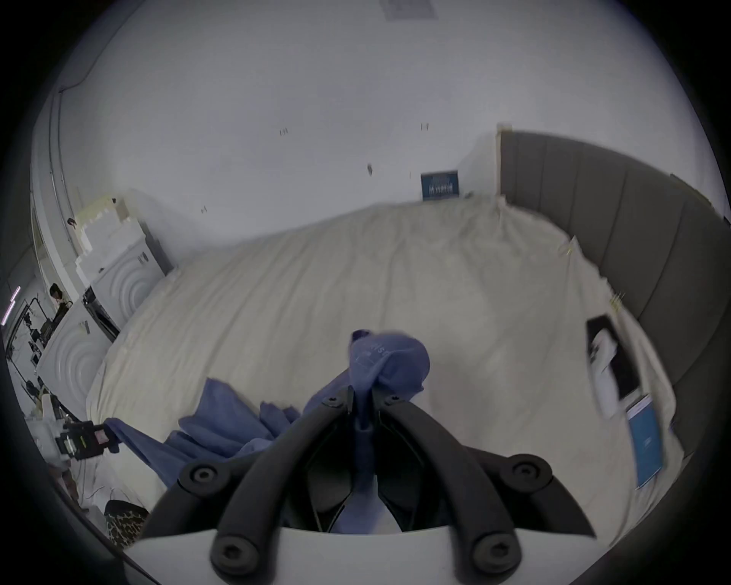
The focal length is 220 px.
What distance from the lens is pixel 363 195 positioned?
95.1 cm

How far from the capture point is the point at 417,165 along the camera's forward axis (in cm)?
84.7

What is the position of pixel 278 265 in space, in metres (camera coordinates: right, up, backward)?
(-0.293, 0.094, -0.687)

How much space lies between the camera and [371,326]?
1.305 feet

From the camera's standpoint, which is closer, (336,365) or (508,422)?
(508,422)

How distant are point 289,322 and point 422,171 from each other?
851 mm

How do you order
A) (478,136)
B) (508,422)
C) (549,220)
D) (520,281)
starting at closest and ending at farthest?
(508,422) → (520,281) → (549,220) → (478,136)

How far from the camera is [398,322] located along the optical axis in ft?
1.279

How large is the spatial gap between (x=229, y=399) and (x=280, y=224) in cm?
94.9

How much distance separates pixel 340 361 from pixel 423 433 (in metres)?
0.307

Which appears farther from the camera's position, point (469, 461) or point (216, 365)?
point (216, 365)

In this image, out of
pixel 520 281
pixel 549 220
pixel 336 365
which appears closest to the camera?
pixel 336 365

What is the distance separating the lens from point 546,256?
0.404 m

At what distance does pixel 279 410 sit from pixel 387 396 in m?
0.286

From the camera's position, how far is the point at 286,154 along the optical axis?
0.826 m

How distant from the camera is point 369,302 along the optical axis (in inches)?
17.65

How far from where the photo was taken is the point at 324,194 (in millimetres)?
953

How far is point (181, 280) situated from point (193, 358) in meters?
0.745

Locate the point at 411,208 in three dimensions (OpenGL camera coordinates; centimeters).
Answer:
(18.7, 34.4, -82.6)

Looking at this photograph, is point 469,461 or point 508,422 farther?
point 508,422

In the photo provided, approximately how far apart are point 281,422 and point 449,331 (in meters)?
0.306

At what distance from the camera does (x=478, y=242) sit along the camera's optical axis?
0.515 meters

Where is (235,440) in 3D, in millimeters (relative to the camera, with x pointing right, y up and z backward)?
(-210, -237, -252)
